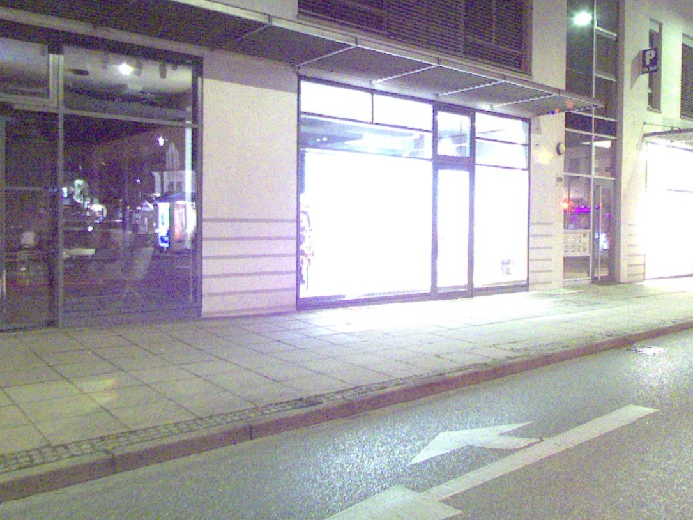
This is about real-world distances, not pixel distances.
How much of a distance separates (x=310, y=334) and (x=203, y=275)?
1848mm

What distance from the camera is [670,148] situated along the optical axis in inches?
745

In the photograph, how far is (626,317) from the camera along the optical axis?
10.1 m

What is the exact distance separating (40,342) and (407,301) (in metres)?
6.20

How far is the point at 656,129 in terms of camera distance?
53.8 ft

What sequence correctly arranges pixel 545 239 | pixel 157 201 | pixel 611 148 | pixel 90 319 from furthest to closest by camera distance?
pixel 611 148 → pixel 545 239 → pixel 157 201 → pixel 90 319

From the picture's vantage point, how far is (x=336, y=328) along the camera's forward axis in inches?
328

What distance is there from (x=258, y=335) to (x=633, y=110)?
12.7 meters

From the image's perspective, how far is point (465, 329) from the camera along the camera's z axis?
337 inches

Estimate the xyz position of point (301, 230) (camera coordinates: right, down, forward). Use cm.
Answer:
(-70, -45, 979)

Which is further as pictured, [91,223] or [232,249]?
[91,223]

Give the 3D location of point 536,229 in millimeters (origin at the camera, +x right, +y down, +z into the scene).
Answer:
(4075, -650, 13692)

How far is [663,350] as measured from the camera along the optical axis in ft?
26.2

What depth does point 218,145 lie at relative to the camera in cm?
875

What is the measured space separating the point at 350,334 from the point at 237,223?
7.81 feet

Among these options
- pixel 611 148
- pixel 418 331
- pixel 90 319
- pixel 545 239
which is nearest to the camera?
pixel 90 319

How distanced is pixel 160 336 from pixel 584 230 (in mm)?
11116

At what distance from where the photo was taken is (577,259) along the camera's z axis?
17.1 meters

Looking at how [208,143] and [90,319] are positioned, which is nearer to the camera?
[90,319]

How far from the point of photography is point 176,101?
11.4m

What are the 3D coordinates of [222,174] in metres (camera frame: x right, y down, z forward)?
(-1.74, -1.16, 8.81)

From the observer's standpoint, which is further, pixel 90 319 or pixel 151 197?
pixel 151 197

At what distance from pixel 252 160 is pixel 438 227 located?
4.62 metres
